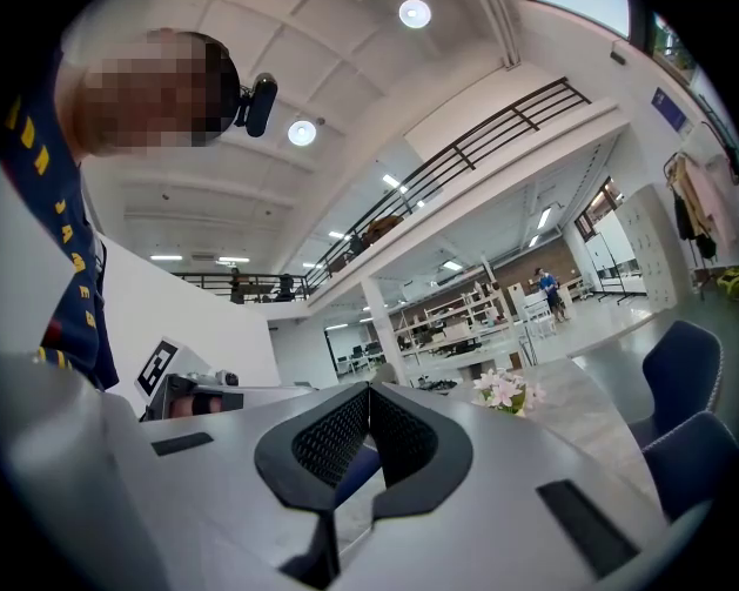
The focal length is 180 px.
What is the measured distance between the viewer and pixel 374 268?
348.5 centimetres

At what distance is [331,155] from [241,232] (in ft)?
14.390

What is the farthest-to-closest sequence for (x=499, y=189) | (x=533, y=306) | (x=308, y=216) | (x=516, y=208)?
(x=308, y=216), (x=533, y=306), (x=516, y=208), (x=499, y=189)

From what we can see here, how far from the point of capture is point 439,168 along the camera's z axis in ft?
8.832

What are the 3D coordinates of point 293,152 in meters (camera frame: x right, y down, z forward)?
(-2.133, -4.034, 3.998)

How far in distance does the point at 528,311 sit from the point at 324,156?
23.242ft

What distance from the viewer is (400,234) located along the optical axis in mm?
2944

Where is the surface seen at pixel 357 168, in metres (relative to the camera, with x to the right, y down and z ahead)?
(-0.282, -3.061, 3.772)

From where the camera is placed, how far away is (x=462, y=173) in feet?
7.983

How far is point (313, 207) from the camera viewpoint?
500.8cm

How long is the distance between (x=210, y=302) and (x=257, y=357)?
1.131 m

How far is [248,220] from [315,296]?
4.034 metres

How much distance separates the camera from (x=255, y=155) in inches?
144.18

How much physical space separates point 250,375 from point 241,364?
0.691 ft

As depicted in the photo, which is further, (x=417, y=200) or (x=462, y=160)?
(x=417, y=200)

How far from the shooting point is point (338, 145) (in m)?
4.043

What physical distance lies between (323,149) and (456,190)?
420.4cm

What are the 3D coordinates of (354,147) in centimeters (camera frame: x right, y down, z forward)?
(-38.3, -373.8, 374.4)

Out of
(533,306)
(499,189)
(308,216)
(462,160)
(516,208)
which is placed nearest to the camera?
(499,189)

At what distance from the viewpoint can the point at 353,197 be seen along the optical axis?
5.444 metres

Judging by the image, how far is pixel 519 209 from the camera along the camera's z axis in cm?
289.1

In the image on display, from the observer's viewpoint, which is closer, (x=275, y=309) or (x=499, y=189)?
(x=499, y=189)

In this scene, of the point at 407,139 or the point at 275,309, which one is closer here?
the point at 407,139
